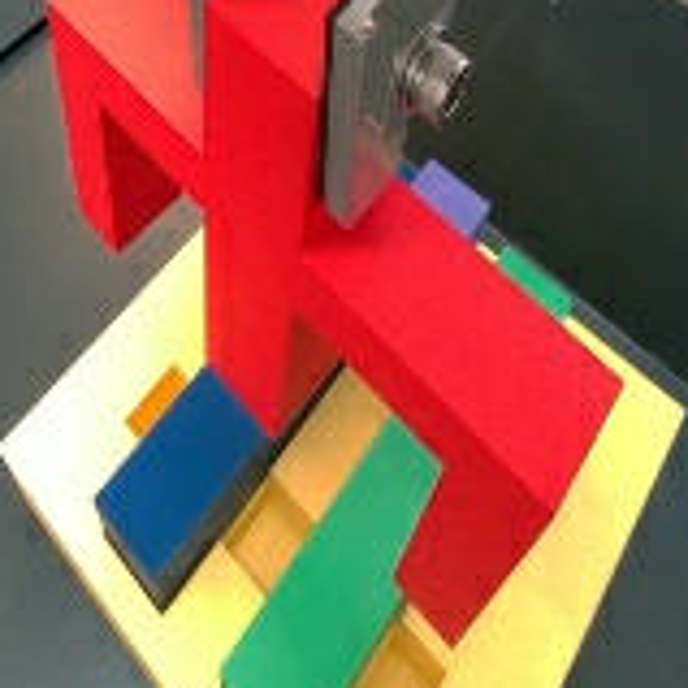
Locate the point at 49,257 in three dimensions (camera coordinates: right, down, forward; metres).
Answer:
(-0.185, -0.040, 0.404)

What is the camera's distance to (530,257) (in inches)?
17.80

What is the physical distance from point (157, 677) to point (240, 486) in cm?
6.5

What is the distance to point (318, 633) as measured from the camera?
0.257 metres

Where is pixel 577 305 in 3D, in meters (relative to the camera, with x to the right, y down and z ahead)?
(0.143, -0.019, 0.440)

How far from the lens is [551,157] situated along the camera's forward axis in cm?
40.9

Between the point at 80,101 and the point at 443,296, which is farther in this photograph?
the point at 80,101

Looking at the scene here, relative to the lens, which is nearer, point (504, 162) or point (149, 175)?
point (149, 175)

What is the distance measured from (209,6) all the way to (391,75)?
0.135ft

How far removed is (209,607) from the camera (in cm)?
28.3

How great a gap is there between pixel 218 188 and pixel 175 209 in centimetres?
28.6

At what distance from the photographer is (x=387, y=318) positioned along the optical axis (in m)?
0.144

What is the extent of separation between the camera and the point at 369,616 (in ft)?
0.858

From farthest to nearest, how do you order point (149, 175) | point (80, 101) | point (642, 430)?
point (642, 430) > point (149, 175) > point (80, 101)

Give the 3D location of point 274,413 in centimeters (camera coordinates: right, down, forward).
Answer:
(-2.0, 1.5, 19.3)

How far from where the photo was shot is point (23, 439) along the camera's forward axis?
300 millimetres

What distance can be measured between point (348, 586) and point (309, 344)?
0.353 feet

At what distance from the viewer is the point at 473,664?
0.287 metres

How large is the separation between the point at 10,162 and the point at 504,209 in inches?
13.03

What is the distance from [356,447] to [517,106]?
193mm

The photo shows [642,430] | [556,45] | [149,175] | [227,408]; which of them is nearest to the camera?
[149,175]

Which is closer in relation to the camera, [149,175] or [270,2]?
[270,2]

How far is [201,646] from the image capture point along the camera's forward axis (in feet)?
0.906
